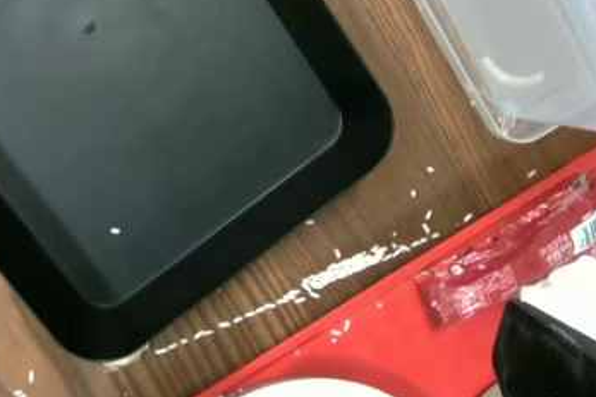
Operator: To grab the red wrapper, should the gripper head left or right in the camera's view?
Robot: Right
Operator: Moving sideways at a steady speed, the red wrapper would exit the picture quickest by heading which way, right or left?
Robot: Right
